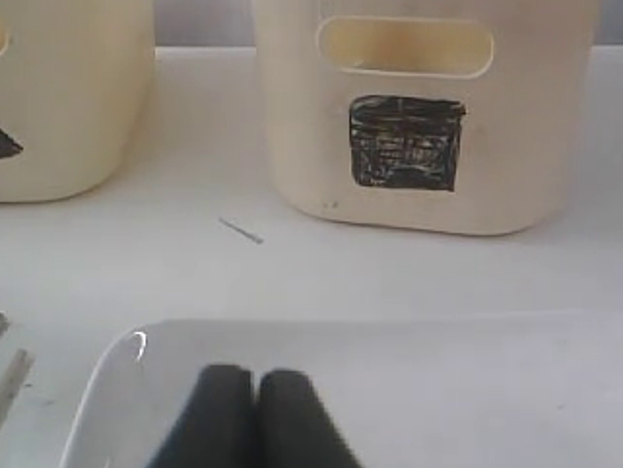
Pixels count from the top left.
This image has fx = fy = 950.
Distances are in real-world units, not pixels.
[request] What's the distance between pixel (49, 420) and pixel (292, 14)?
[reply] around 222 millimeters
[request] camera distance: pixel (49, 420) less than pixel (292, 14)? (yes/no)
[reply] yes
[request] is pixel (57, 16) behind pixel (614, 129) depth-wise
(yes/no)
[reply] no
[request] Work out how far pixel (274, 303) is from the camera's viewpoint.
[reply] around 474 millimeters
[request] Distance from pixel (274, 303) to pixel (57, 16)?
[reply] around 186 millimeters
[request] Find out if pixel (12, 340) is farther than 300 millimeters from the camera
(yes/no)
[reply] yes
